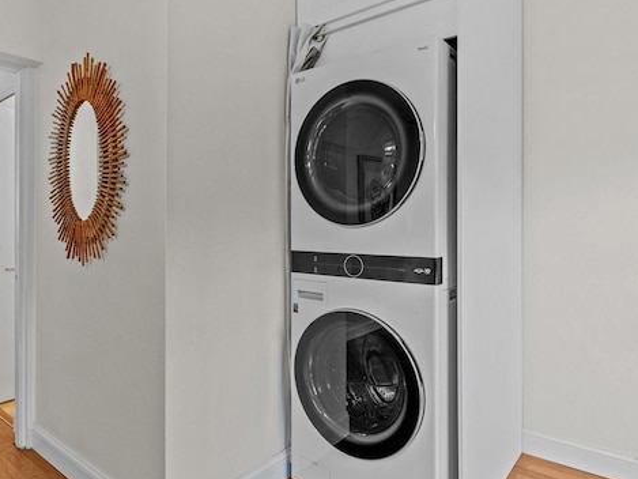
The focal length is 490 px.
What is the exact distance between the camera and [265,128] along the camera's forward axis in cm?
207

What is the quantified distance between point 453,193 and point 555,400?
1.34 m

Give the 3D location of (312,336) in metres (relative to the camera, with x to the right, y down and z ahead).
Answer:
(-0.03, 0.40, 2.05)

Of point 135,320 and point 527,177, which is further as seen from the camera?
point 527,177

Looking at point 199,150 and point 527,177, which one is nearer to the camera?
point 199,150

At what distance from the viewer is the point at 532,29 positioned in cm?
248

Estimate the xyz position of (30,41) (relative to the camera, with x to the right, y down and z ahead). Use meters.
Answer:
(-1.42, -0.97, 2.26)

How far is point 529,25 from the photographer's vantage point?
2.48 metres

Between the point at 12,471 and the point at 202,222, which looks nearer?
the point at 202,222

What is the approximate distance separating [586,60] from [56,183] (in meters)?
2.56

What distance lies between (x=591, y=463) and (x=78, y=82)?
2.90 meters

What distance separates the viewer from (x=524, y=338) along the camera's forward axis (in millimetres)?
2562

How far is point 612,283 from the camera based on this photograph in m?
2.35

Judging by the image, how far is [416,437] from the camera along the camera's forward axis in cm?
180

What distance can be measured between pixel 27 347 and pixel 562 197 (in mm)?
2750

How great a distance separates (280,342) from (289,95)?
3.58 feet

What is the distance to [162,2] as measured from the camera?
64.8 inches

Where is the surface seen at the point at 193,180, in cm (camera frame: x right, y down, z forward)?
(-46, -22, 174)

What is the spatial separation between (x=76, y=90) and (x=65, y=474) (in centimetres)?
172

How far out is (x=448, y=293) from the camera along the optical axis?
1802 mm

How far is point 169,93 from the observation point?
1.64 metres
